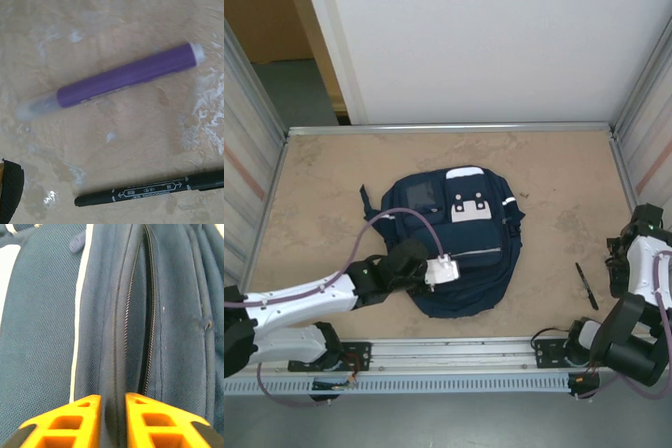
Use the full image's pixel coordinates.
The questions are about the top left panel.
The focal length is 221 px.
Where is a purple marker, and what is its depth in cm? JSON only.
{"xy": [115, 81], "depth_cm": 14.4}
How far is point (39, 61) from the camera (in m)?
0.156
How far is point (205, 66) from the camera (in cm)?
14.3
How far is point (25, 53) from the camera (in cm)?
15.6
